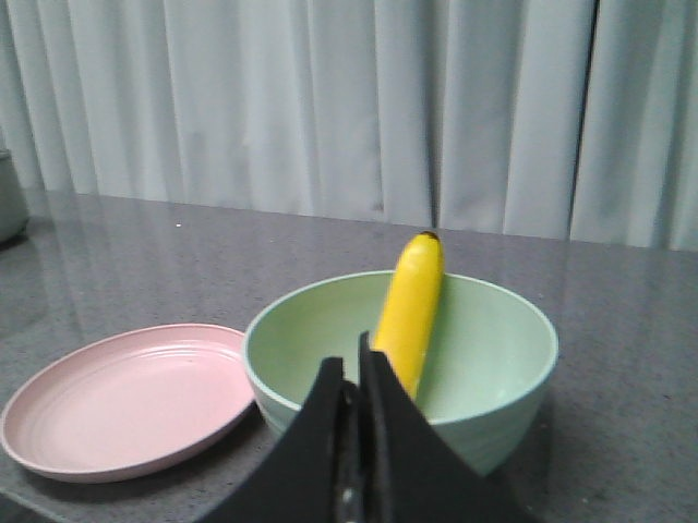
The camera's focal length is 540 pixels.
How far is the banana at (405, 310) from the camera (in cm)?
41.0
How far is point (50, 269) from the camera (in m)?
0.779
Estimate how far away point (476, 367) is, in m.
0.413
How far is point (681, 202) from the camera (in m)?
0.704
